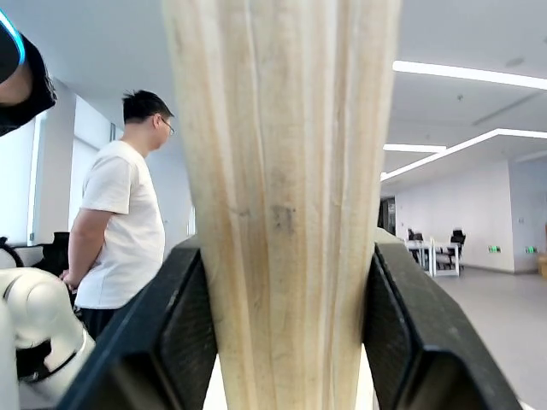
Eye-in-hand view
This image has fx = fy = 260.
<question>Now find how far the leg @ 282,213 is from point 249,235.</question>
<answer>Straight line: 0.4 in.</answer>
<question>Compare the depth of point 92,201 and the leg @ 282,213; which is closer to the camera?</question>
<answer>The leg @ 282,213 is in front.</answer>
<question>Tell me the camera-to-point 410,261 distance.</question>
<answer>Looks like 2.5 in.</answer>
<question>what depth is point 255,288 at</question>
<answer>Close to 2.6 in.</answer>
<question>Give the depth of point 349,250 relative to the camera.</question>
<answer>Looks like 2.5 in.</answer>
